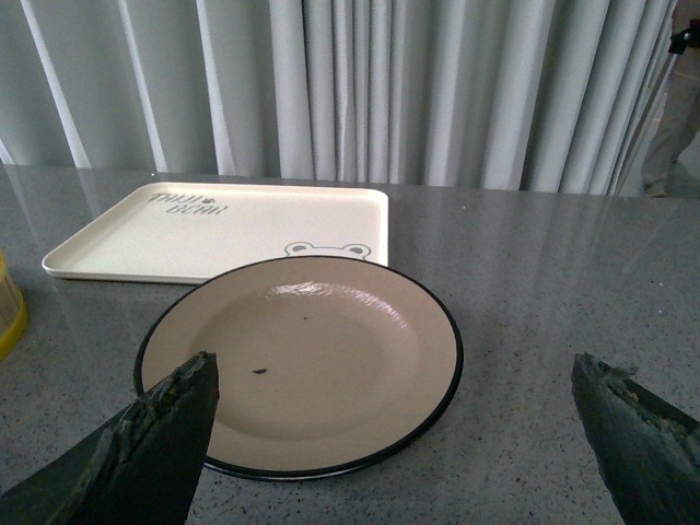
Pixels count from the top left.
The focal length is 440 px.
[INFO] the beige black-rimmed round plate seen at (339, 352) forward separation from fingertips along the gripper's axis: 18.8 cm
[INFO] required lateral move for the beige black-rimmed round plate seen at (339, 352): Left
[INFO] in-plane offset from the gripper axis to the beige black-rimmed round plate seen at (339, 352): Left: 1.7 cm, then down: 16.0 cm
